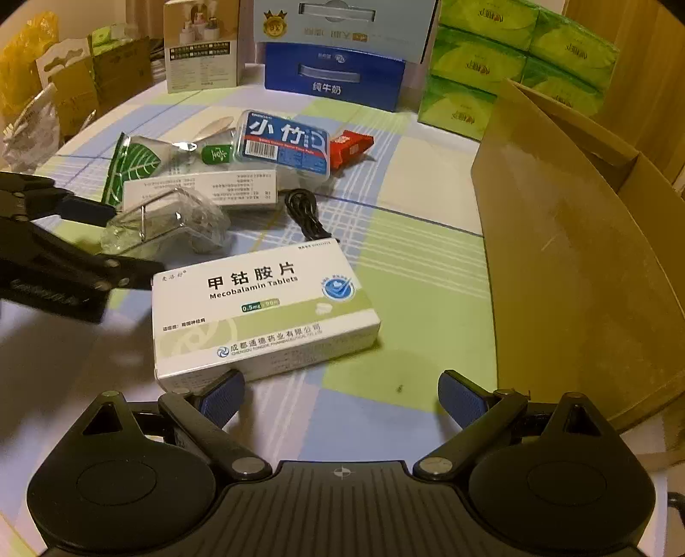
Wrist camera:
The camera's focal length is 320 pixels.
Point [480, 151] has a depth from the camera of 31 cm.
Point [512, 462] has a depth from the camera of 5 cm.
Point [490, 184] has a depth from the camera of 26 cm.
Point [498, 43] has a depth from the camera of 29 cm.
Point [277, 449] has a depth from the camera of 15 cm.
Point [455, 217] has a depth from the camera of 28 cm.
